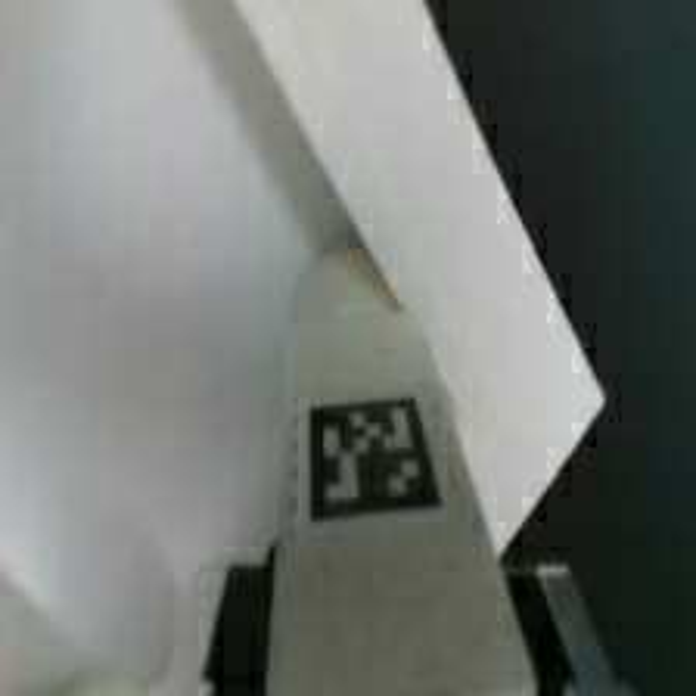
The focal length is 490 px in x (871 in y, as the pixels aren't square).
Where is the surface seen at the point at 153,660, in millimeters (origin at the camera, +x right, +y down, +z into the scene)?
(-67, 60, 165)

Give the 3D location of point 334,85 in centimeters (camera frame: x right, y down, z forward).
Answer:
(-0.4, -3.0, 10.1)

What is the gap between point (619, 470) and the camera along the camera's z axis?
0.540 ft

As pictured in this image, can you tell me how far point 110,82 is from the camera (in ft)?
0.403

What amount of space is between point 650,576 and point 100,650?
0.191 m

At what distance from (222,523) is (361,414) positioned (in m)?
0.085

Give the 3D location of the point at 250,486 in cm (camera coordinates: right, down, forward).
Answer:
(-3.2, 2.5, 15.3)

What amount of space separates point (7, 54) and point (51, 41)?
1.1 centimetres

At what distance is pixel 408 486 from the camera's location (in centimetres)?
7.7

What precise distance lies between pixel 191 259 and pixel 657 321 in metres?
0.140

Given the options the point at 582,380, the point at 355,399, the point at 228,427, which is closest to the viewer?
the point at 355,399

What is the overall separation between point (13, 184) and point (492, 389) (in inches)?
4.95

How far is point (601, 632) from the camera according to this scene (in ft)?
0.593

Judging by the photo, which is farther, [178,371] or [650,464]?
[650,464]

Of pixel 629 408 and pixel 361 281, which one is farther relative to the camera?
pixel 629 408

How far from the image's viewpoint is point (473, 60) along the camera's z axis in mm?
129

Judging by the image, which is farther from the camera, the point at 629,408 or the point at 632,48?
the point at 629,408

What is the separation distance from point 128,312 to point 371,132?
0.077 m

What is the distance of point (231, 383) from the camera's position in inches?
5.68

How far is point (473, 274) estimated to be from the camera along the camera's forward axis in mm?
114

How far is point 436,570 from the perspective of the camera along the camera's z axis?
69mm

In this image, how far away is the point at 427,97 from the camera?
0.340ft

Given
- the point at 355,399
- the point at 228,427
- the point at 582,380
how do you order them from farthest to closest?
the point at 228,427
the point at 582,380
the point at 355,399
